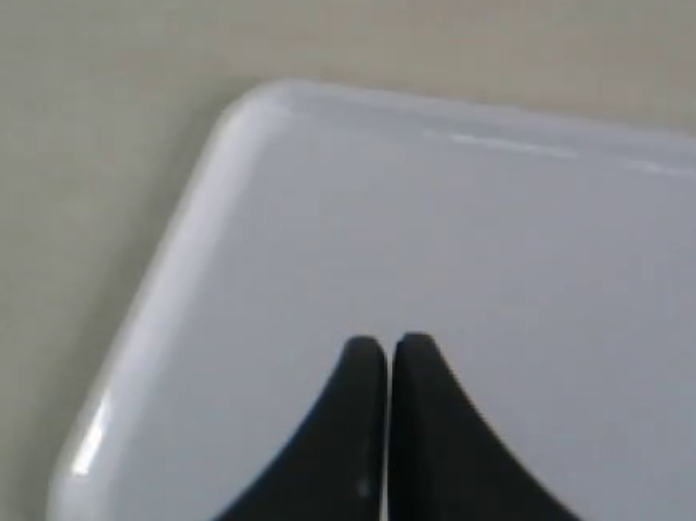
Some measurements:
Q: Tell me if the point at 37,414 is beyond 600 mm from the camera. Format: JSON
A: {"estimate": false}
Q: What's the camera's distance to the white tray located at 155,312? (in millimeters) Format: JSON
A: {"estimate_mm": 318}
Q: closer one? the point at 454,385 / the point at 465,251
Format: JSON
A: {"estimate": "point at 454,385"}
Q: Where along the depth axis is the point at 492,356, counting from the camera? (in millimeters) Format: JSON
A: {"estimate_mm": 270}
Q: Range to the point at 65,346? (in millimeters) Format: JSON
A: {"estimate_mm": 330}
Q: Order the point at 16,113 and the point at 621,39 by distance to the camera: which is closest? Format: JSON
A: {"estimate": "point at 621,39"}
